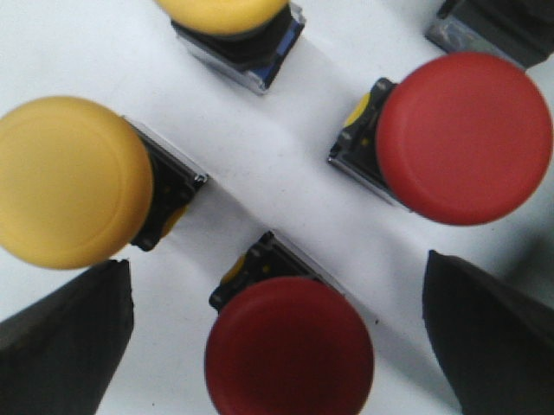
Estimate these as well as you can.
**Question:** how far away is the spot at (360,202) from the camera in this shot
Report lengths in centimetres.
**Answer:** 17 centimetres

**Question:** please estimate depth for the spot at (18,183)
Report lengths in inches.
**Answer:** 4 inches

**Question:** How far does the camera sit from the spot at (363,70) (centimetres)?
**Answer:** 17 centimetres

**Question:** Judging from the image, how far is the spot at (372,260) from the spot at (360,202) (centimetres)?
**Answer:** 2 centimetres

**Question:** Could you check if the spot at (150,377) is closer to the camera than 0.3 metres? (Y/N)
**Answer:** Y

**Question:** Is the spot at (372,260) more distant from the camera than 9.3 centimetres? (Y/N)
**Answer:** Y

